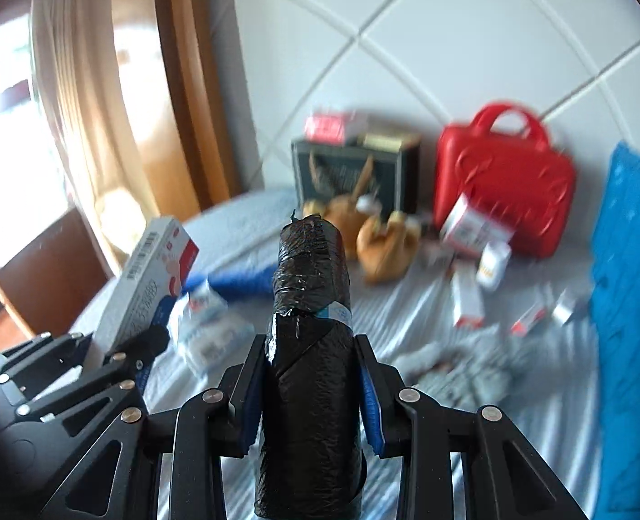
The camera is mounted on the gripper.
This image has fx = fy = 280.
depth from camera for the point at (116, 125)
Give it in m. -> The camera is 1.09 m from the point at (116, 125).
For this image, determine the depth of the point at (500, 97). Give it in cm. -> Roughly 44 cm.
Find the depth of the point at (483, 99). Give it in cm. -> I'd estimate 46 cm.
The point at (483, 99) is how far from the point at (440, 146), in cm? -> About 19 cm, straight-line.
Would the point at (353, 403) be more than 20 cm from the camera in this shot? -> no
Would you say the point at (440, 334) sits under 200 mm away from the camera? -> no
